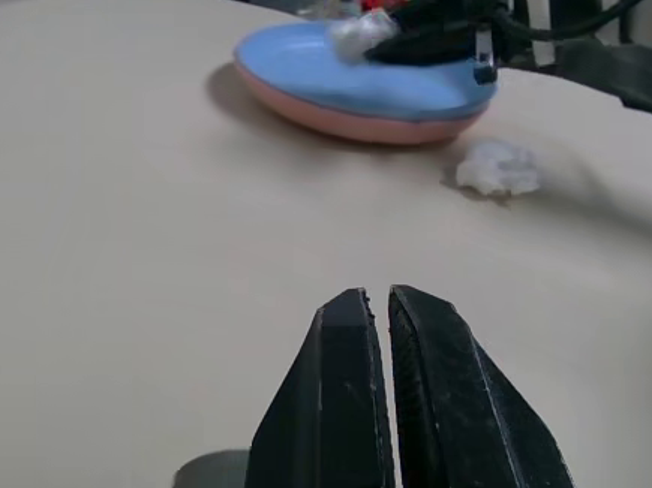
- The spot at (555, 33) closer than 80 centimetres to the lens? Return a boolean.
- True
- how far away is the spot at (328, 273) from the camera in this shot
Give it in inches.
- 10.5 inches.
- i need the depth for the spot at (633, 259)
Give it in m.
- 0.322 metres.
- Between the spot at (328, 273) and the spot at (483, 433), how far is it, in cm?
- 20.3 centimetres.
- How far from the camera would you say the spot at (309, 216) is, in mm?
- 305 millimetres.
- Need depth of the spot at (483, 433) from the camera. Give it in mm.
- 64 millimetres.
